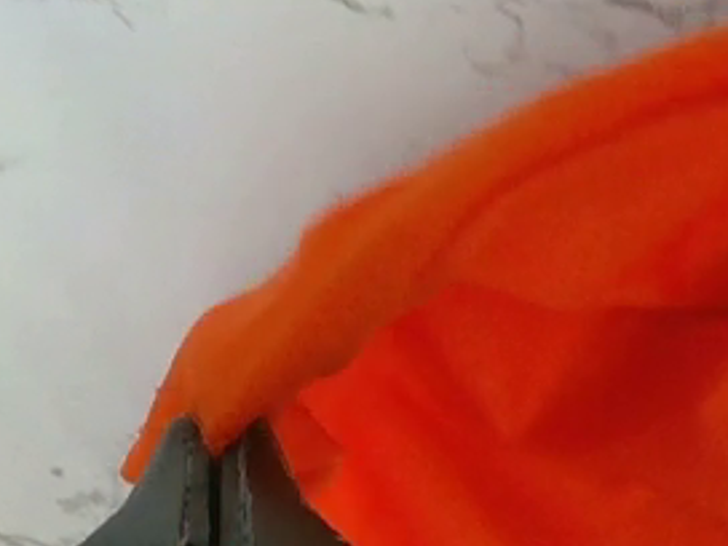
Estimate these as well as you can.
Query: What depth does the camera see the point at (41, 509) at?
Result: 0.29 m
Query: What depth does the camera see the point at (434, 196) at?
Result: 0.21 m
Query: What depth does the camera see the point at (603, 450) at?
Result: 0.23 m
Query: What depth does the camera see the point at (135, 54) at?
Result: 0.28 m
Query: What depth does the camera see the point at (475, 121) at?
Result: 0.26 m
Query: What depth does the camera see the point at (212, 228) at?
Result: 0.28 m
